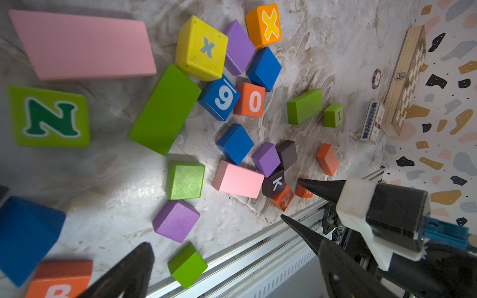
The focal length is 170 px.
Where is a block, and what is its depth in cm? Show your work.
Position in the image: (161, 119)
Edge pixels: (146, 146), (186, 76)
Span in the image = √((186 − 146)² + (146 − 76)²) = 81 px
Actual span ≈ 5.9 cm
Distance = focal length × actual span / span in the image = 170 × 5.9 / 81 = 12.4 cm
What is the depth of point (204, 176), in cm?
17.7
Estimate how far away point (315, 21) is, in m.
0.23
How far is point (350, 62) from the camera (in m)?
0.30
